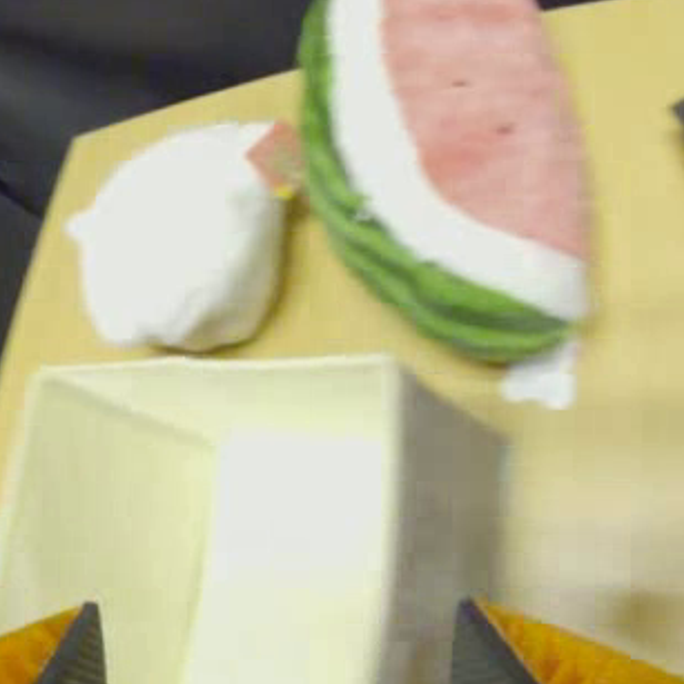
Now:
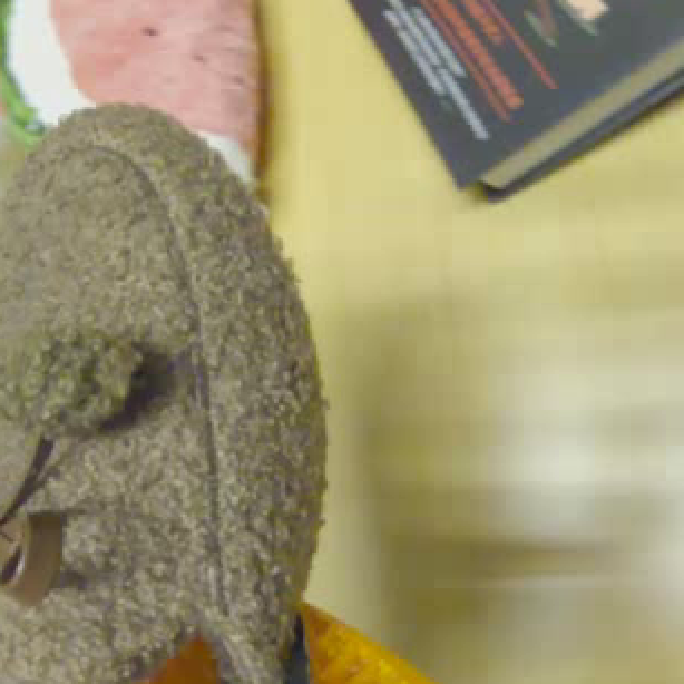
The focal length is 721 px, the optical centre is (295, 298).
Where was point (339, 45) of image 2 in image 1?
[656, 169]
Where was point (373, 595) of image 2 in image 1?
out of view
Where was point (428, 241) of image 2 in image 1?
out of view
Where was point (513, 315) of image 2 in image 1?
out of view
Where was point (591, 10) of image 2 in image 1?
out of view
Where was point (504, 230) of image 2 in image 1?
out of view
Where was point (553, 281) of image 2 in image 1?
out of view
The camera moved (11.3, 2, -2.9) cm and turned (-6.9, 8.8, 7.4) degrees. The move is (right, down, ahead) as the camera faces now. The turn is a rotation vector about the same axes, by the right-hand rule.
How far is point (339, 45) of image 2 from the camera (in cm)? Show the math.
Same point in image 1: (656, 169)
Lens distortion: too large to triangulate
Depth ≈ 43.2 cm
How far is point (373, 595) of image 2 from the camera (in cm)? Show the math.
Same point in image 1: out of view, so can't triangulate
Depth ≈ 32.4 cm
